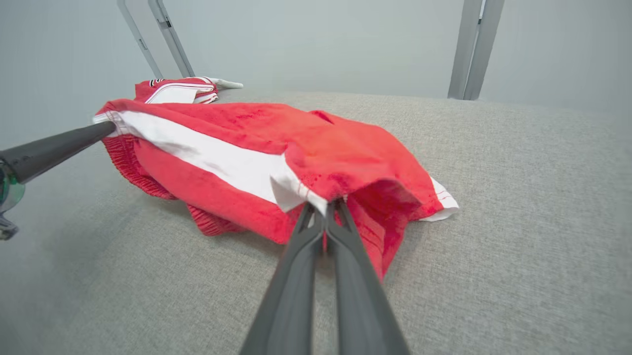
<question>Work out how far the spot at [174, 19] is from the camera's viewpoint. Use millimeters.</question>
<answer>876 mm or so.</answer>
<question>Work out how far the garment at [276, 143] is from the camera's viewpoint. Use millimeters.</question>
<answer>184 mm or so.</answer>
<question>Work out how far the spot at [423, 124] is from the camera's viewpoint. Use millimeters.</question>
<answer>300 mm or so.</answer>
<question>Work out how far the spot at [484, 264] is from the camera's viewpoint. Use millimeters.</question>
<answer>161 mm or so.</answer>
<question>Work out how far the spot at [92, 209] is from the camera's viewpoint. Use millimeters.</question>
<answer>284 mm or so.</answer>
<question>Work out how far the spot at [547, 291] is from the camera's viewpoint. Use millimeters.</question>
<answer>143 mm or so.</answer>
